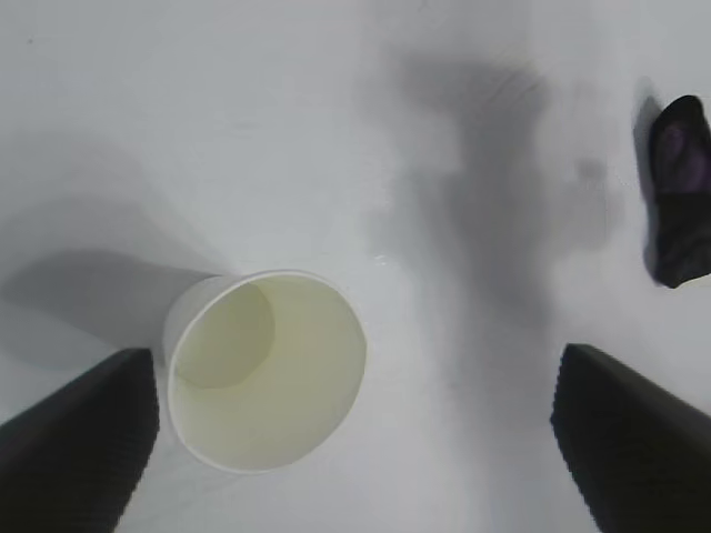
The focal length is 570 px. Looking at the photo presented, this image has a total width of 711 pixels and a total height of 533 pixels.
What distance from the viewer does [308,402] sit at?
22.7 cm

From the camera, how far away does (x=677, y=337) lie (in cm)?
41.8

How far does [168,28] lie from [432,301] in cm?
18.5

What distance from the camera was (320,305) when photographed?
22.9 centimetres

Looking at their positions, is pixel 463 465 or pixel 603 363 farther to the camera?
pixel 463 465

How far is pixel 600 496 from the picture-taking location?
0.106m

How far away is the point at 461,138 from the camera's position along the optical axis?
1.040 ft

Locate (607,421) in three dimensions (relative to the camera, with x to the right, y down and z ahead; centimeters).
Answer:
(4.3, 3.0, 10.3)

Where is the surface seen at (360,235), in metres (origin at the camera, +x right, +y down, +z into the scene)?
(-0.001, -0.008, 0.290)

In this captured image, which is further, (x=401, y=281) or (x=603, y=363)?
(x=401, y=281)

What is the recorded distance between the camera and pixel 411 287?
30.7 cm

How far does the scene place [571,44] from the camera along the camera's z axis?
1.150 ft

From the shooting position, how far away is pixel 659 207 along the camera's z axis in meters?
0.400

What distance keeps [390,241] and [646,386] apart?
8.00 inches

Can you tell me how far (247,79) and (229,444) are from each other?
0.155 metres

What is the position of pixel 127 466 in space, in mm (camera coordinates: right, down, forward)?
(-44, 41, 109)

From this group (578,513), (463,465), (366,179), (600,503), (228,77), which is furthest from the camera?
(578,513)

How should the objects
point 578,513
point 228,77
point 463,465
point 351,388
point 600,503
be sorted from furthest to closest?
point 578,513
point 463,465
point 228,77
point 351,388
point 600,503

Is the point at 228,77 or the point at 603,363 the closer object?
the point at 603,363

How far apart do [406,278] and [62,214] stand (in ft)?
0.536

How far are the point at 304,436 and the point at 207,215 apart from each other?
0.343ft

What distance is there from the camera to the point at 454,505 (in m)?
0.330

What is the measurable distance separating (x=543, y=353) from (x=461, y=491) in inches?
3.80
